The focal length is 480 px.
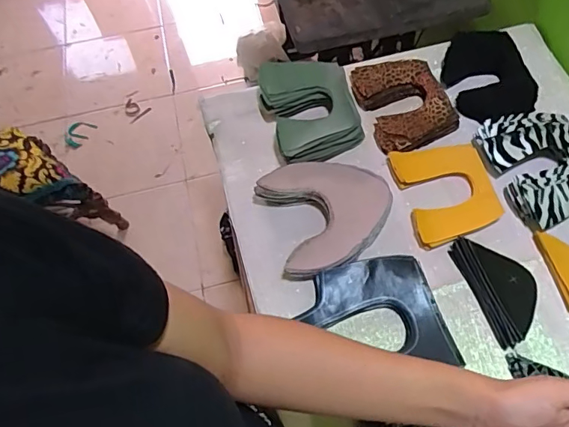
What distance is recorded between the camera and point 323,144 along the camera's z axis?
2.340 feet

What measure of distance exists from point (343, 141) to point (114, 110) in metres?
1.43

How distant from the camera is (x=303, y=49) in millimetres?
921

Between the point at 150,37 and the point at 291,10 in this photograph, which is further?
the point at 150,37

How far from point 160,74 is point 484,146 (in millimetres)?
1635

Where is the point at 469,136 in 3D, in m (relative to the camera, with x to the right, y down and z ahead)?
(0.299, -0.124, 0.757)

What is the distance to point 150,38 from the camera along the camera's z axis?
2.17m

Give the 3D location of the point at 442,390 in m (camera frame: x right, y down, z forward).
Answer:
(0.120, 0.134, 0.356)

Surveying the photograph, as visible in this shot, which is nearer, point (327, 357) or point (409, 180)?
point (327, 357)

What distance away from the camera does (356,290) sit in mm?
612

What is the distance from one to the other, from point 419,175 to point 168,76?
1.58 m

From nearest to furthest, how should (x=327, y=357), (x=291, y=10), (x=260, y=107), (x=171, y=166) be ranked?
(x=327, y=357) → (x=260, y=107) → (x=291, y=10) → (x=171, y=166)

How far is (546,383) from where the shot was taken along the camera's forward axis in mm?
329

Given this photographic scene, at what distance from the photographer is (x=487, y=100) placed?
0.76m

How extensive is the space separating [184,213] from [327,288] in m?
1.13

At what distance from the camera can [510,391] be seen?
0.34 meters

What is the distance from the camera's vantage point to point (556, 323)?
23.13 inches

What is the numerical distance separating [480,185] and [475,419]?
16.11 inches

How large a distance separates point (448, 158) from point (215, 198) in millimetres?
1072

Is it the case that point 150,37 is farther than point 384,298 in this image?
Yes

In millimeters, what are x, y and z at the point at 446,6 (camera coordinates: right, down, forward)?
(320, -409, 927)

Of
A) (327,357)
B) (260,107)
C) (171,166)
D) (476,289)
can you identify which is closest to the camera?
(327,357)

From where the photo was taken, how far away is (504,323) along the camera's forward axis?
566mm
